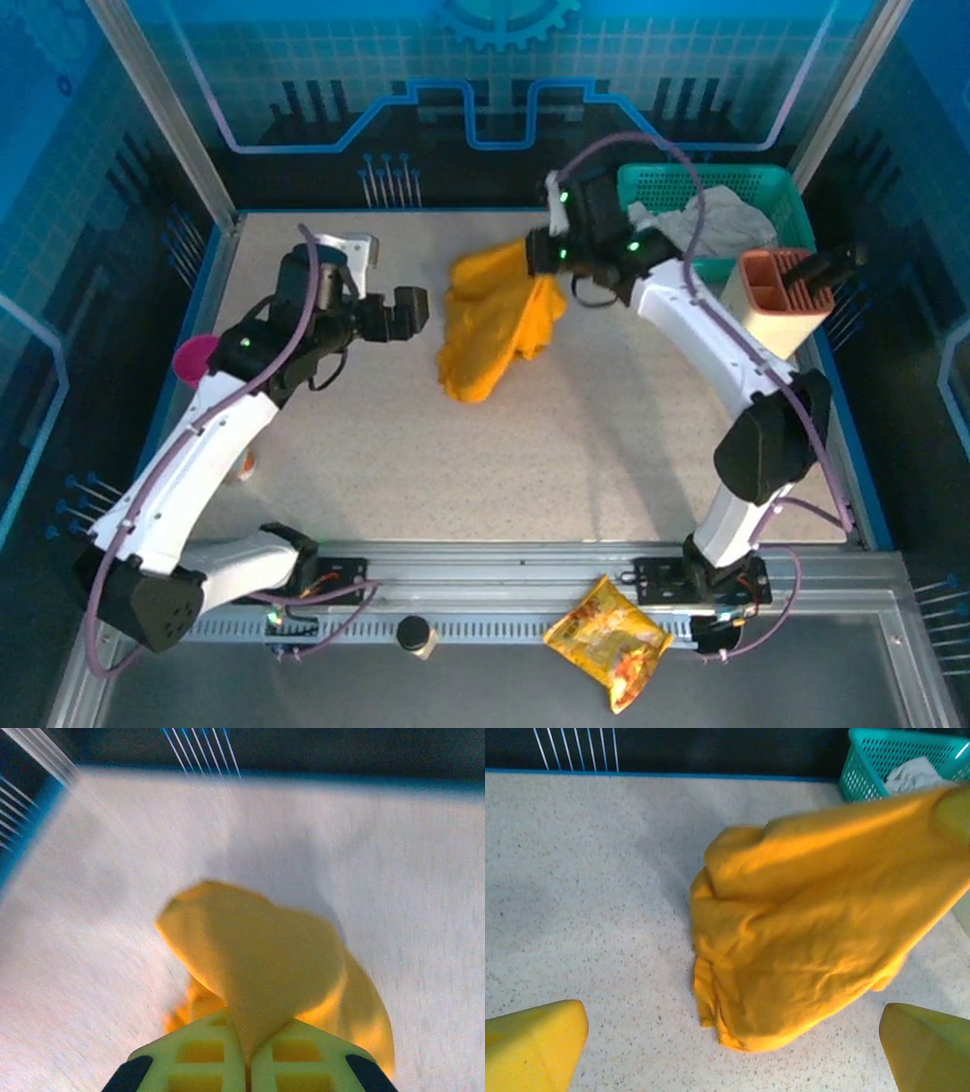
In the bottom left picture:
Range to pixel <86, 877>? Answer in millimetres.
Maybe 506 mm.
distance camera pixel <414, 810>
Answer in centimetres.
Maybe 38.6 cm.
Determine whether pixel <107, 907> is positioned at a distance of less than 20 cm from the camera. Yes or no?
No
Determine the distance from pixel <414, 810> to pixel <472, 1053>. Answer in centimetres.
It's about 28.8 cm.
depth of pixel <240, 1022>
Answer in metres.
Close to 0.077 m.
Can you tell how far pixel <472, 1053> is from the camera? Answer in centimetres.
The camera is 27.7 cm from pixel <472, 1053>.
